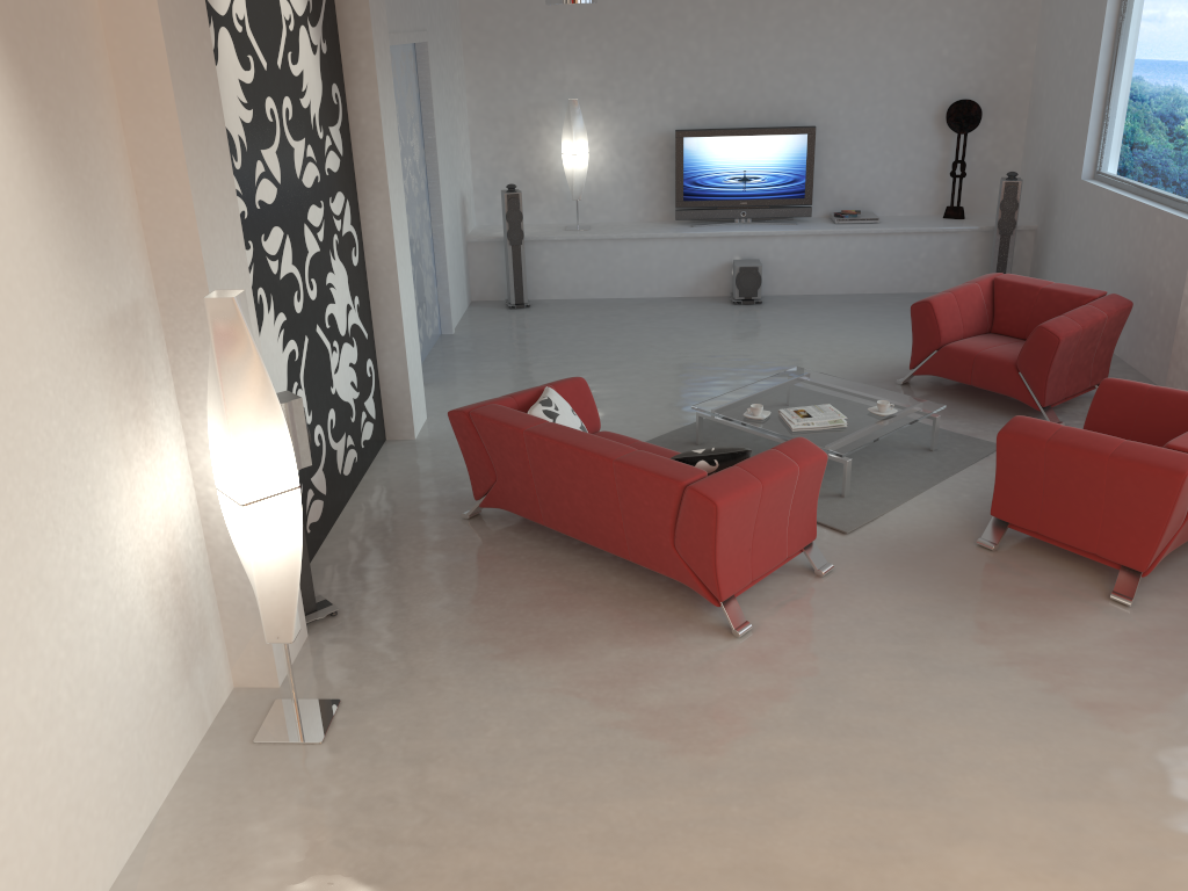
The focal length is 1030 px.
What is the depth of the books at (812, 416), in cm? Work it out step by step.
Opposite edges: (784, 421), (844, 415)
Real span ≈ 37.5 cm
Span in the image = √((844 - 784)² + (421 - 415)²) = 60 px
Depth = focal length · real span / span in the image = 1030 · 37.5 / 60 = 643.8 cm
